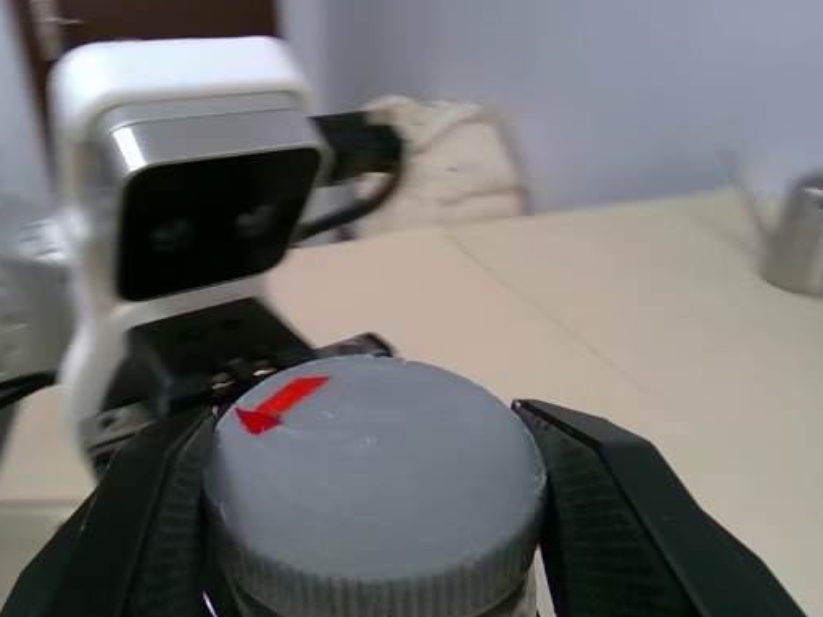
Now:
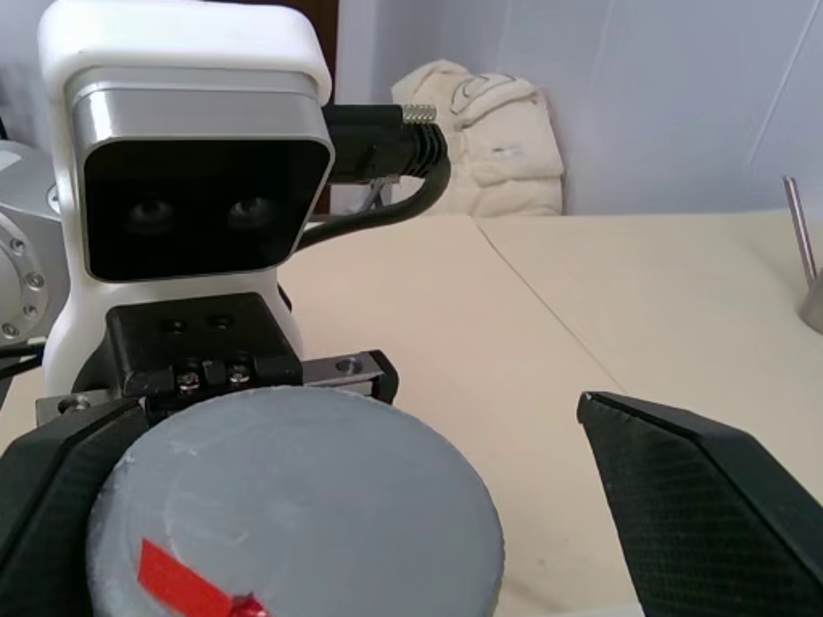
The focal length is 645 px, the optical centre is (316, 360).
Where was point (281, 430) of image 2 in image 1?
moved
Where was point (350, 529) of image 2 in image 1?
moved
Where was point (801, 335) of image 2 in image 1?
[765, 295]
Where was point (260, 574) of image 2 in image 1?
moved
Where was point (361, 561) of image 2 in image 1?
moved
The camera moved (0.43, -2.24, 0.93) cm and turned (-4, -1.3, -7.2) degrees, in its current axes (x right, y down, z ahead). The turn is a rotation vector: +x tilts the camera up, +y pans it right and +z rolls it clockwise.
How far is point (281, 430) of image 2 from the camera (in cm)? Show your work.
In image 1: it moved, so can't triangulate
Estimated depth ≈ 8.1 cm
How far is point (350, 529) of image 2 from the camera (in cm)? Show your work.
In image 1: it moved, so can't triangulate
Estimated depth ≈ 6.9 cm
